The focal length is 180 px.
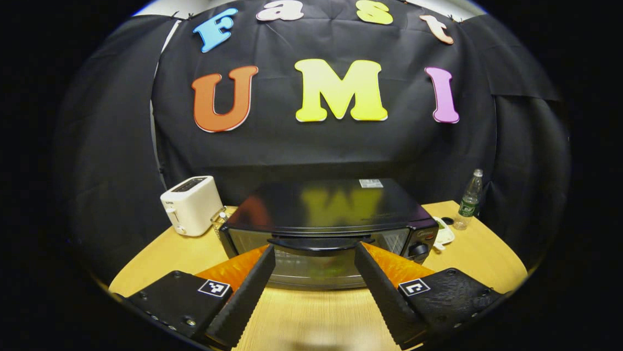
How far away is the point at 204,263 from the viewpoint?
1.035 feet

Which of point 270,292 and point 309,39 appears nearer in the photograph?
point 270,292

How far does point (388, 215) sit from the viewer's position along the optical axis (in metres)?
0.222

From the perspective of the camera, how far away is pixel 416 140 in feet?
1.804

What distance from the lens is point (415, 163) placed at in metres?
0.573

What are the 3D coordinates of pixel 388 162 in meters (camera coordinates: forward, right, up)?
(0.574, 0.272, 0.051)

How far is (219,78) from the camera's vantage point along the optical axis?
1.691ft

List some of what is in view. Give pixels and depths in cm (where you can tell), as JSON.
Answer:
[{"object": "bottle", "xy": [468, 201]}, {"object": "door handle", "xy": [319, 242], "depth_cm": 17.8}, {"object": "white toaster", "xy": [192, 205], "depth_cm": 39.4}]

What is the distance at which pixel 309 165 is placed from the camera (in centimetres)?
58.2

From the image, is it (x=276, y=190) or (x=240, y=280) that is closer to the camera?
(x=240, y=280)

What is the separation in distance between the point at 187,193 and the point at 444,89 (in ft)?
3.255

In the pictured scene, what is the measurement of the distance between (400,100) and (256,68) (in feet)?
1.799

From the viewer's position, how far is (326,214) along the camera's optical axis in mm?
240

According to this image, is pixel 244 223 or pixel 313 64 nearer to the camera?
pixel 244 223

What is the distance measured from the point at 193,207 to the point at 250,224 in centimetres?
30.4

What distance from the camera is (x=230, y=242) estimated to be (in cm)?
21.7

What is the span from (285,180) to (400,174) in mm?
417

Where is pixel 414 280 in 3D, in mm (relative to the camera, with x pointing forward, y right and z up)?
(65, 54, -64)
